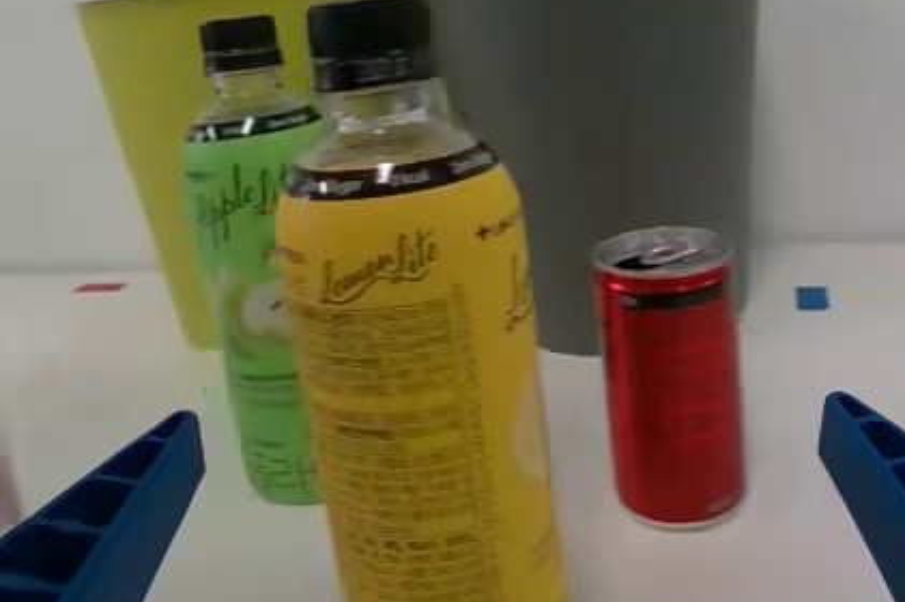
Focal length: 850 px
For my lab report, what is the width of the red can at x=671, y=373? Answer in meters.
0.049

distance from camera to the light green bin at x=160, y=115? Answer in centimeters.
49.3

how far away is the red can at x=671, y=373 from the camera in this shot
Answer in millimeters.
302

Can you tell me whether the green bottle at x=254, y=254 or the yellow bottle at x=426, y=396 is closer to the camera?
yellow bottle

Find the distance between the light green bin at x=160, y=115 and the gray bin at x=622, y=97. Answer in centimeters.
27.0

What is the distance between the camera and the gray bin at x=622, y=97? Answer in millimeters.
429

